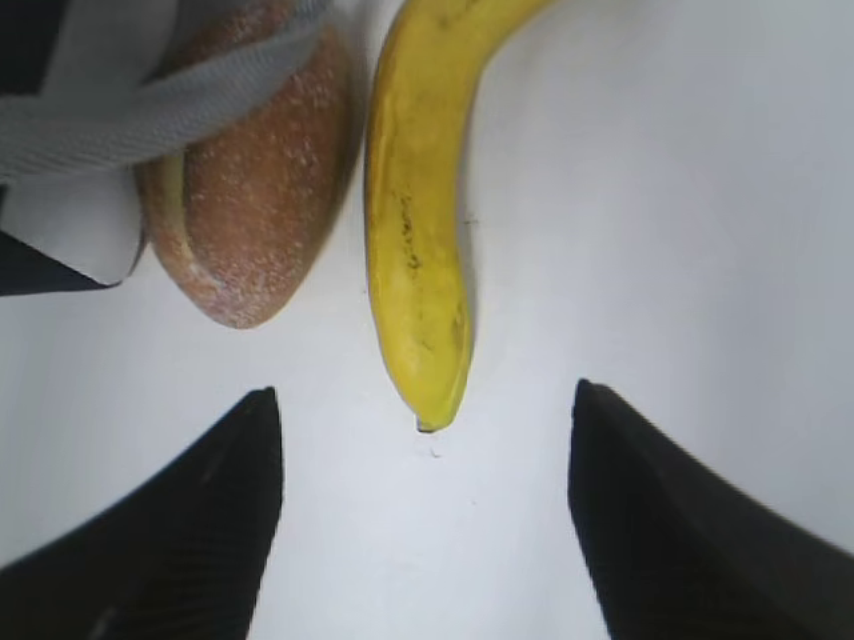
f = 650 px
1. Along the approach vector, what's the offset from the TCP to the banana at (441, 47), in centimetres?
12.9 cm
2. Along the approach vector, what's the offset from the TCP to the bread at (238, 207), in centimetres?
10.2 cm
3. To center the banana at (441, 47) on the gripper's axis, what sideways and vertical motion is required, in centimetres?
Right by 0.8 cm, up by 5.8 cm
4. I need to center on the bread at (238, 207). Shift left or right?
Left
